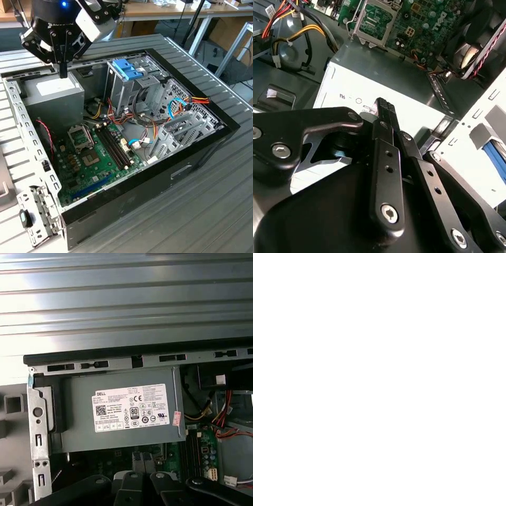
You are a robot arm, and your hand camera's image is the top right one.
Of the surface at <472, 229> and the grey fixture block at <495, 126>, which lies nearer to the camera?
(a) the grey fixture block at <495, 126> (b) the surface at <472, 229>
(b) the surface at <472, 229>

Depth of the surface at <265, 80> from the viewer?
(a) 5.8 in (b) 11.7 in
(b) 11.7 in

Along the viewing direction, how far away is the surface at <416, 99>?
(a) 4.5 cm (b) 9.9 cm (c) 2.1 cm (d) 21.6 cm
(d) 21.6 cm

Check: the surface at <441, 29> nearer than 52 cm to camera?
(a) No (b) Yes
(b) Yes

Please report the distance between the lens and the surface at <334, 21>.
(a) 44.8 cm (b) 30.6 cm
(b) 30.6 cm

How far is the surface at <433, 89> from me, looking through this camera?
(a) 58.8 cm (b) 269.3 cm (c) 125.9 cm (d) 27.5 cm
(d) 27.5 cm

